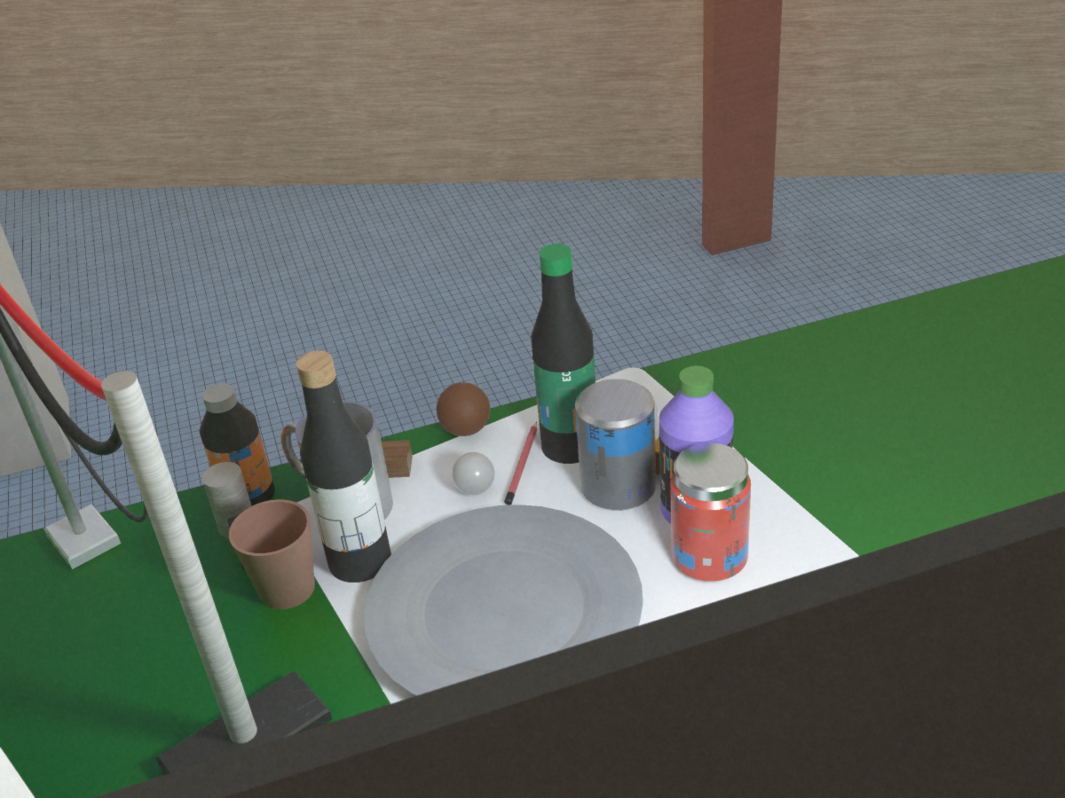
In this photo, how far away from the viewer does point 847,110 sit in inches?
136.34

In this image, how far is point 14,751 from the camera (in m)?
0.999

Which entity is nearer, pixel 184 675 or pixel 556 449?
pixel 184 675

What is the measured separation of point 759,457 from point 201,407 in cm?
198.2

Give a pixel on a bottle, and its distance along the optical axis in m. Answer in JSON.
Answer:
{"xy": [340, 476], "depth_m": 1.046}

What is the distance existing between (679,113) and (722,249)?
0.499 m

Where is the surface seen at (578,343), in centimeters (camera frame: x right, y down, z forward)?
(4.3, -5.3, 115.2)

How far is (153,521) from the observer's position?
82.5cm

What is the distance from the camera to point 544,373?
3.850 ft

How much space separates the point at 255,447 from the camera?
46.60 inches

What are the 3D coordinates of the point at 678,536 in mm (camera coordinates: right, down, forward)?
(129, 122, 1071)

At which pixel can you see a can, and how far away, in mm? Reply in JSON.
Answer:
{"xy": [616, 443], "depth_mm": 1116}

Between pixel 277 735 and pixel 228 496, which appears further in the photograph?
pixel 228 496

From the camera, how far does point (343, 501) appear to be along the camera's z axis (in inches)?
41.82

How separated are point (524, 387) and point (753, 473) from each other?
169.6 centimetres

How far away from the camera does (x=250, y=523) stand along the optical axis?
3.613 feet

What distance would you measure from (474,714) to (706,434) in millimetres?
604

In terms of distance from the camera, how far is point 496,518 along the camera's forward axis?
1159 mm

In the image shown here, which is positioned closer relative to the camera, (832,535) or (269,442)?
(832,535)
